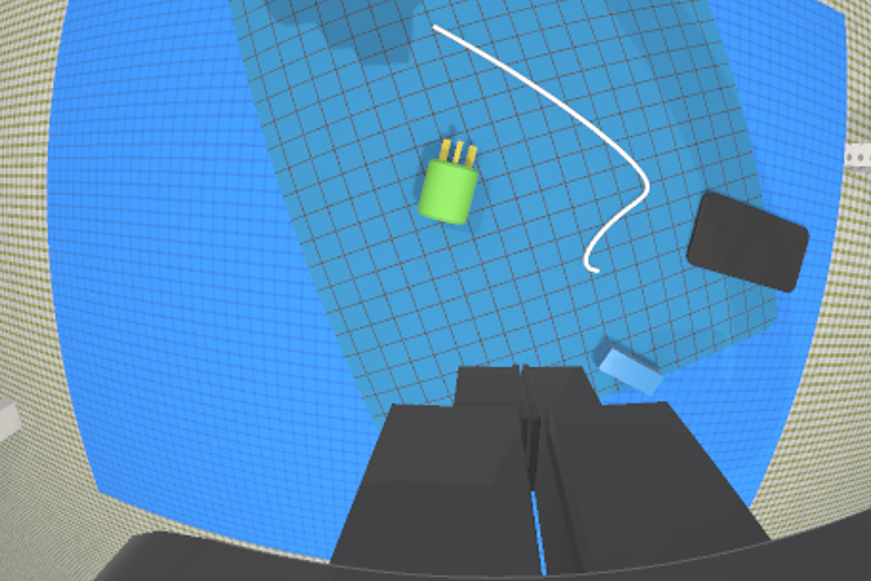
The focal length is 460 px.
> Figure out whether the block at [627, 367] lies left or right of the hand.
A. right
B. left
A
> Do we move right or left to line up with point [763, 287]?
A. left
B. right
B
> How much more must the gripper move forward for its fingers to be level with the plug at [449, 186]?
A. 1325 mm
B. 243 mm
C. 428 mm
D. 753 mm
B
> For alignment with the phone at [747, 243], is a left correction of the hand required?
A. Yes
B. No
B
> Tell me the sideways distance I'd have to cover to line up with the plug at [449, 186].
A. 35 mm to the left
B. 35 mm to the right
A
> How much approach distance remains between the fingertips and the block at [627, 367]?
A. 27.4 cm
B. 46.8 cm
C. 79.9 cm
A
